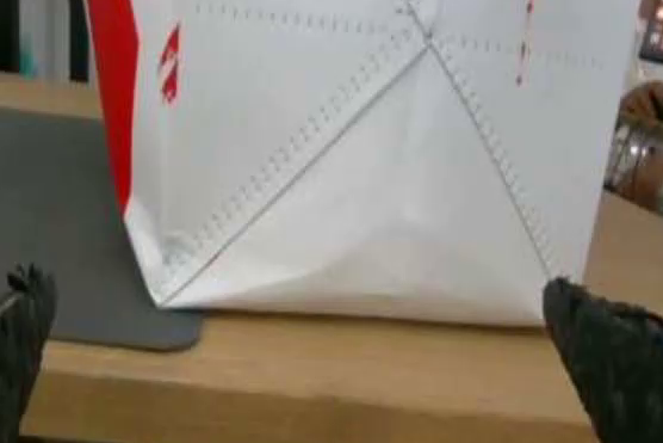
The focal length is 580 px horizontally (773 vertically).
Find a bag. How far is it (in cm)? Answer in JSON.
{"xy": [361, 59], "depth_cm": 22.5}
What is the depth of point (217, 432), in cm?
20.9
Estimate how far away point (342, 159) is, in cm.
23.1
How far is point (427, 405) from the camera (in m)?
0.208
